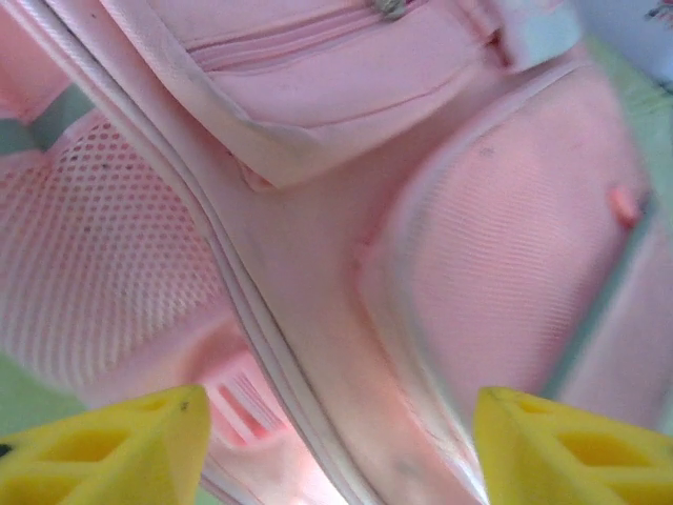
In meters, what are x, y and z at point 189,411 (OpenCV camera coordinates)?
(-0.030, 0.033, 0.084)

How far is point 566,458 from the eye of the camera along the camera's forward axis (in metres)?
0.061

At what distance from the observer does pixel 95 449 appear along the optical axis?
0.072 meters

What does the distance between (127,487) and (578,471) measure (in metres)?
0.066

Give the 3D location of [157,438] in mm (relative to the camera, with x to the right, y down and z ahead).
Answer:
(-31, 32, 70)

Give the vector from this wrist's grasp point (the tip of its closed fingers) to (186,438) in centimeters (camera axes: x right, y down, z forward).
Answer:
(-3.1, 0.8, -1.2)

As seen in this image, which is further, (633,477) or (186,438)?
(186,438)

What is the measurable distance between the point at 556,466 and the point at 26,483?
77 mm

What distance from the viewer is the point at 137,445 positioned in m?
0.065

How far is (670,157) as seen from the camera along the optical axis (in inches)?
21.85

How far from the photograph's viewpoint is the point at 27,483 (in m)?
0.058

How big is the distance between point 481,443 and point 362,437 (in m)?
0.065

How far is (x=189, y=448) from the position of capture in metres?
0.085

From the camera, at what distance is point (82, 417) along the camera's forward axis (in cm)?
7.4

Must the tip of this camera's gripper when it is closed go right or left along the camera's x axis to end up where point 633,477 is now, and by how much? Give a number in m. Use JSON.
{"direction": "right", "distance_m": 0.041}

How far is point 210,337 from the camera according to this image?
0.488 feet

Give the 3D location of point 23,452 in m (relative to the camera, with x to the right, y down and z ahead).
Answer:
(-0.048, 0.031, 0.063)

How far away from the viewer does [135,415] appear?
7.5cm

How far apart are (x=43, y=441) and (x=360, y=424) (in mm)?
102
